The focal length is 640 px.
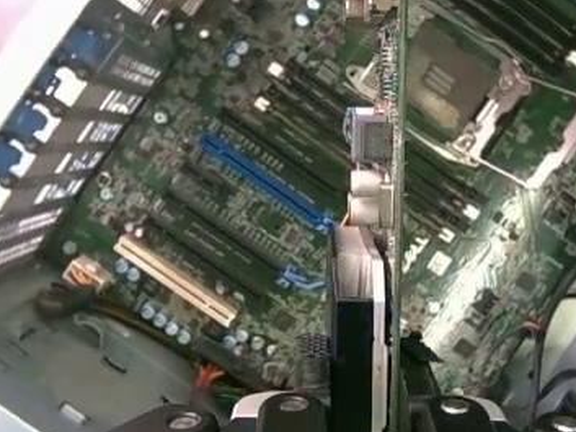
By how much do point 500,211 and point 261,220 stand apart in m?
0.152

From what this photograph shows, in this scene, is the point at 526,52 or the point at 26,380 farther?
the point at 526,52

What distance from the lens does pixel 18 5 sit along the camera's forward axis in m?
0.417

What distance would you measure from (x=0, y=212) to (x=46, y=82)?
0.216ft

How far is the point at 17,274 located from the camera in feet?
1.257

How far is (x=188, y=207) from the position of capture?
410mm

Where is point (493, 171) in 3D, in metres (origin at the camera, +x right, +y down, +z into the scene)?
(0.131, -0.028, 0.399)

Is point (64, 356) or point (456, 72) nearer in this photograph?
point (64, 356)

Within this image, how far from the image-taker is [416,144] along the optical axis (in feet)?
1.308

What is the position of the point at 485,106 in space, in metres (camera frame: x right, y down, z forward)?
(0.124, -0.069, 0.392)

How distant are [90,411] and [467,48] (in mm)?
294

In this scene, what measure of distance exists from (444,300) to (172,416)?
0.330m

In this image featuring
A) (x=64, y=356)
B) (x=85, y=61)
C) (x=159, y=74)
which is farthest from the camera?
(x=159, y=74)

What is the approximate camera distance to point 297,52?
396 millimetres

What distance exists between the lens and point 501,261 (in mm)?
407

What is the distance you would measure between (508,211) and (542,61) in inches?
3.84

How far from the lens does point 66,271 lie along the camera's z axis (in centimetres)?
42.0

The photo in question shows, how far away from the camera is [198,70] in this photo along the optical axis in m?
0.402

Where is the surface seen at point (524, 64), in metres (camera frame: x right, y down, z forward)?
(0.150, -0.096, 0.390)

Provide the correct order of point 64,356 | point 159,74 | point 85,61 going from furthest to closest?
1. point 159,74
2. point 64,356
3. point 85,61

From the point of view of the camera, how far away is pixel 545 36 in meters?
0.387

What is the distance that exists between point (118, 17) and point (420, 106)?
18.8cm

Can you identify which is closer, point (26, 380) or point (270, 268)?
point (26, 380)
